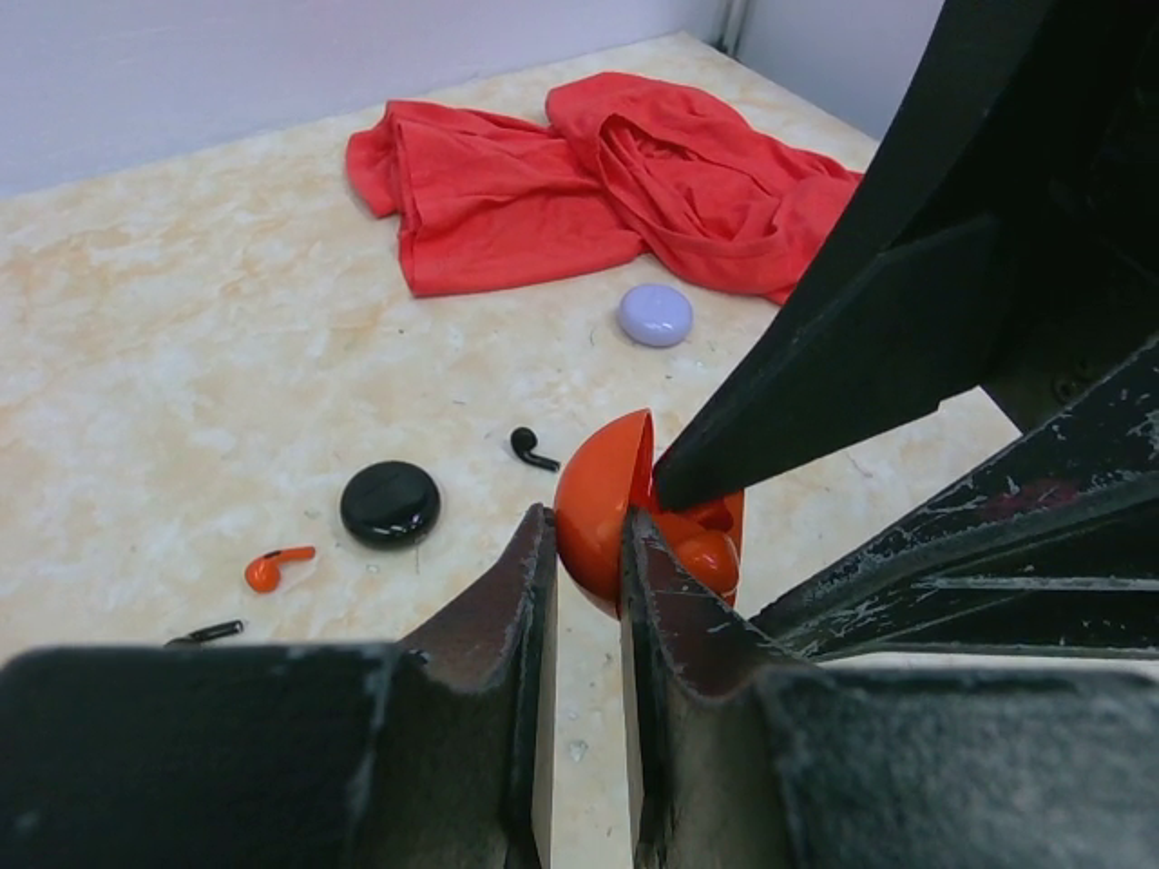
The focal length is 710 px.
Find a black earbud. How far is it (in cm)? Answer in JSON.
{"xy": [526, 442], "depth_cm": 39.4}
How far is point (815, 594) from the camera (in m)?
0.118
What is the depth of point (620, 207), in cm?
53.1
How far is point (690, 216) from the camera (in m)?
0.525
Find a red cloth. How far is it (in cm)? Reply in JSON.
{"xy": [645, 163], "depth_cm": 54.6}
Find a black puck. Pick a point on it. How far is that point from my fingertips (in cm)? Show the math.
Where the fingertips would meet: pixel (593, 526), depth ≈ 14.9 cm
Black puck: pixel (392, 502), depth ≈ 34.9 cm
Ahead = object depth − fingertip depth = 34.9 − 14.9 = 20.0 cm
Right of the fingertips ≈ -9.8 cm
Down from the fingertips ≈ 1.4 cm
Total distance = √(ahead² + right² + down²) = √(20.0² + (-9.8)² + 1.4²) = 22.3 cm
